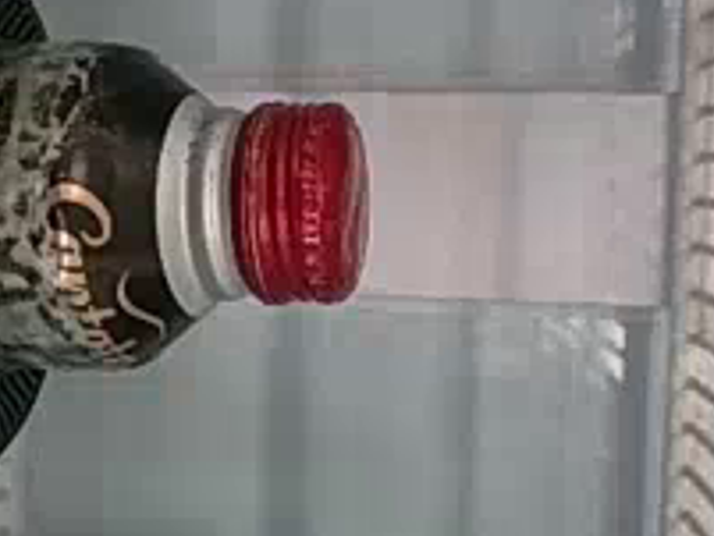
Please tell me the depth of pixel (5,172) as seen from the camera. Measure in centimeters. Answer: 11.8 centimeters.
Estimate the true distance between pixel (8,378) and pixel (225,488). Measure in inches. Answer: Looks like 8.8 inches.
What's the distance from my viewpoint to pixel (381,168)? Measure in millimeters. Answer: 313 millimeters, roughly.
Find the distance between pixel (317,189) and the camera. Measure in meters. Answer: That's 0.122 meters.
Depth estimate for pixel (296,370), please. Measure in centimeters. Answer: Roughly 34.8 centimeters.
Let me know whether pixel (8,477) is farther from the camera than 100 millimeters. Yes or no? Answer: Yes
